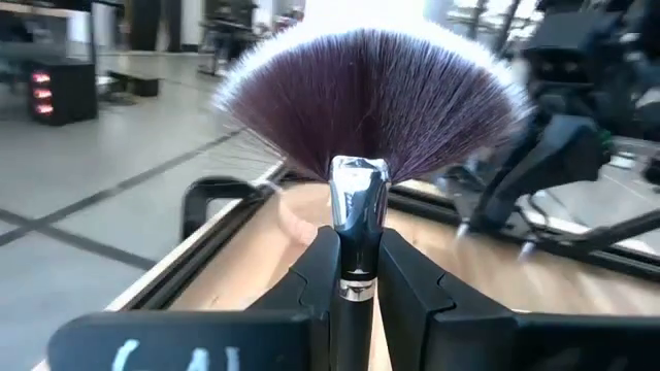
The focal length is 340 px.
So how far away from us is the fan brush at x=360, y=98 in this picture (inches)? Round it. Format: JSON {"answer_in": 4}
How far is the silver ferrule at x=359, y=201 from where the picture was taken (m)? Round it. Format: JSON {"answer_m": 0.10}
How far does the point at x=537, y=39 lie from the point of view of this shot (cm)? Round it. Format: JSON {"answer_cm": 25}
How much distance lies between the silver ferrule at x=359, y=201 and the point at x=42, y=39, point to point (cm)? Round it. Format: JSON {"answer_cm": 405}
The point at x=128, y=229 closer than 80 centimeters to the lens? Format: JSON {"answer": false}
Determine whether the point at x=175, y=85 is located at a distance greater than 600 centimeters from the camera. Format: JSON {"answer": false}
